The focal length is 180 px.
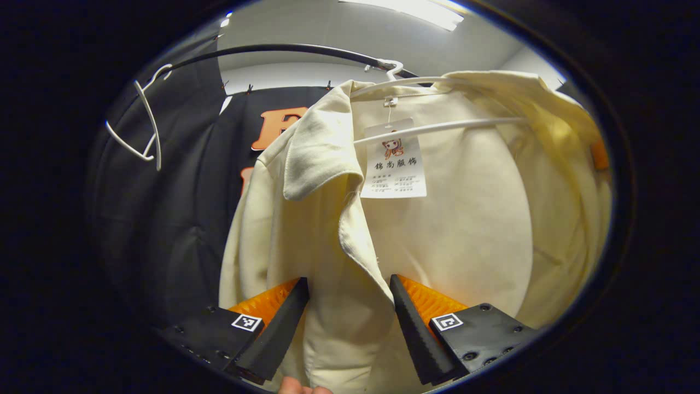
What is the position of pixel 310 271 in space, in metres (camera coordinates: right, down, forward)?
(-0.032, 0.068, 0.131)

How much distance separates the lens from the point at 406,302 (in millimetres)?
86

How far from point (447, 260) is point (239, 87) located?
1.533m

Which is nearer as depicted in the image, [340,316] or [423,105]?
[340,316]

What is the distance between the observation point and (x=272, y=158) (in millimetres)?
187

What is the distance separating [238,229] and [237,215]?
0.063ft

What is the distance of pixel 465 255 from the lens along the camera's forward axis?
10.3 centimetres

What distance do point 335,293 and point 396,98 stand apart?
23.3 centimetres

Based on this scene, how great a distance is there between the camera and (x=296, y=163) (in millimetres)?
121

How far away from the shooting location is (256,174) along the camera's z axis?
7.22 inches

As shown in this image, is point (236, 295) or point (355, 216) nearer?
point (355, 216)

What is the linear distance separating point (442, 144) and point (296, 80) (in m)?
1.574

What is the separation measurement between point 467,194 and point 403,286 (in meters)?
0.092

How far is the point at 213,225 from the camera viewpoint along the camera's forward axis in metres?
0.633

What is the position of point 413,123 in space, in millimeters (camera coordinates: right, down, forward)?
(61, -82, 145)

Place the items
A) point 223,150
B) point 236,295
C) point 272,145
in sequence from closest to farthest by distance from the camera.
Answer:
point 236,295
point 272,145
point 223,150

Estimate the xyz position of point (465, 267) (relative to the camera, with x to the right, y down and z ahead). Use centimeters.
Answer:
(8.6, 5.7, 10.0)

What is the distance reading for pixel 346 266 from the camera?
0.122 metres

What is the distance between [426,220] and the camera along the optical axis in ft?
0.410

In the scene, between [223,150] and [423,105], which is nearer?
[423,105]

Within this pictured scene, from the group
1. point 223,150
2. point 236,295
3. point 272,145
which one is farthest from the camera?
point 223,150

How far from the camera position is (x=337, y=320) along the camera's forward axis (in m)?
0.110

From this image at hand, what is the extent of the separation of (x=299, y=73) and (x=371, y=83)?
160.0 centimetres
